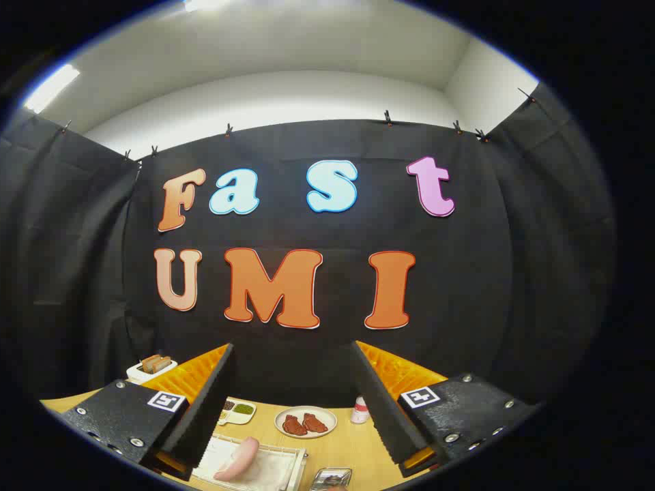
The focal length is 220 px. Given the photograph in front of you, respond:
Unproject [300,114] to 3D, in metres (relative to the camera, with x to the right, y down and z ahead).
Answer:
(-0.097, -0.707, 0.878)

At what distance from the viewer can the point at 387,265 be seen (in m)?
0.69

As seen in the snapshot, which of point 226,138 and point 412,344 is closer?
point 412,344

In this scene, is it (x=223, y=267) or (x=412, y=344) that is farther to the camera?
(x=223, y=267)

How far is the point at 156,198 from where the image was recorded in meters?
0.82

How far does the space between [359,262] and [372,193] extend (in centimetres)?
27.5

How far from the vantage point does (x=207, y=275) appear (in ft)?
2.41

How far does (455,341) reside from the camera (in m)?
0.63

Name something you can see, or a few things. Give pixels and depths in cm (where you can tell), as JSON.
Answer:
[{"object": "toaster", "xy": [152, 368], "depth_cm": 42.5}, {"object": "plate", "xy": [306, 421]}]

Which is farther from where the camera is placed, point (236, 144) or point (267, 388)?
point (236, 144)

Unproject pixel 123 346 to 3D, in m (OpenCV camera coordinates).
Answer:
(-0.944, 0.556, 0.608)

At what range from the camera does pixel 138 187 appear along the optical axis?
849 mm

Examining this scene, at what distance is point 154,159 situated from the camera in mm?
878

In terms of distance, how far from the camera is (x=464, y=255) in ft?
2.24

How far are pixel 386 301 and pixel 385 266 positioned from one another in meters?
0.13

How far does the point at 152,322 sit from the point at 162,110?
162.9 cm

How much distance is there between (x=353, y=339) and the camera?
2.171 feet

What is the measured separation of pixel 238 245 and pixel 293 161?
0.42 metres
